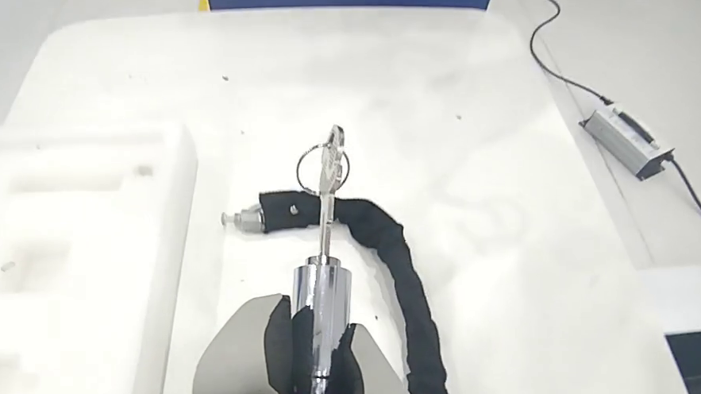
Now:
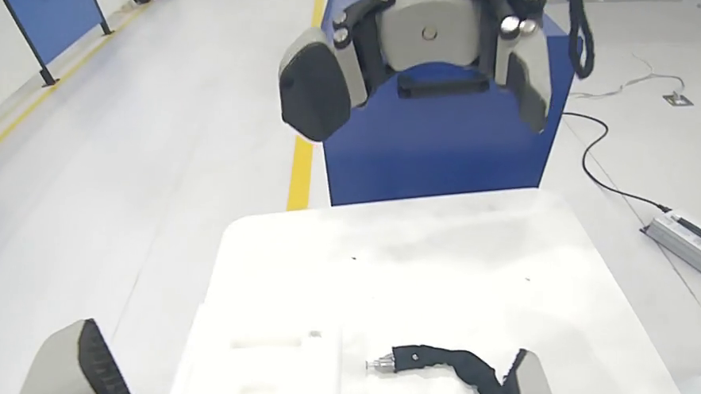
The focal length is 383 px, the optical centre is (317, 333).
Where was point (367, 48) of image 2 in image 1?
out of view
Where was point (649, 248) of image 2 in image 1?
[585, 143]
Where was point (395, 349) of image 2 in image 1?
[264, 197]
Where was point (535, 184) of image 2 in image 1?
[481, 6]
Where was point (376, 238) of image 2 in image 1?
[261, 55]
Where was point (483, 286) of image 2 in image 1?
[400, 123]
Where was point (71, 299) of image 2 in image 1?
out of view
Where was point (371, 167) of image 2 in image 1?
out of view
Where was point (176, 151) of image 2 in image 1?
out of view
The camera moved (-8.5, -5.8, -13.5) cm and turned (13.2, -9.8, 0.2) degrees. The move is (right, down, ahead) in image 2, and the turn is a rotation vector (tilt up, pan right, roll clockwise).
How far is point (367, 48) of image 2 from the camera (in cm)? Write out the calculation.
Match in image 1: out of view, so can't triangulate
Depth by eye: about 21.5 cm
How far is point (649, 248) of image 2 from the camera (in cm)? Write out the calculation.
Match in image 1: (585, 143)
Lens distortion: too large to triangulate
Depth by eye: about 133.3 cm
